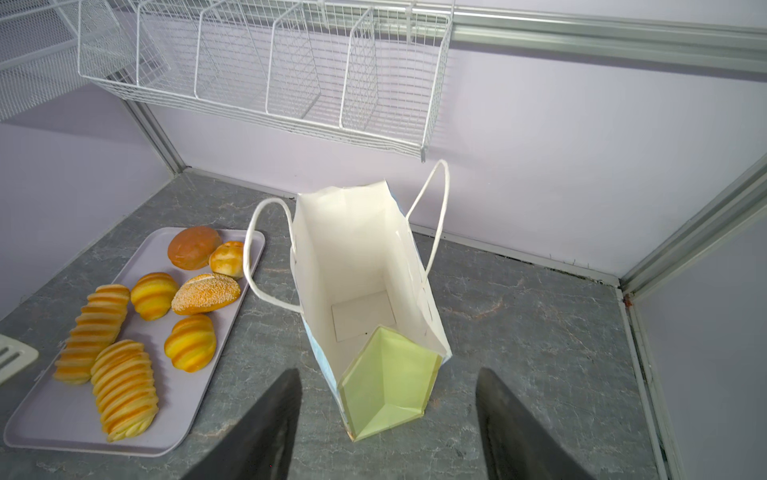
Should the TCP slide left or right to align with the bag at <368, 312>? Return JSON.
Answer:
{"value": "left"}
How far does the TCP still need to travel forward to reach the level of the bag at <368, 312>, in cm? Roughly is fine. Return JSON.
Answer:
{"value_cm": 33}
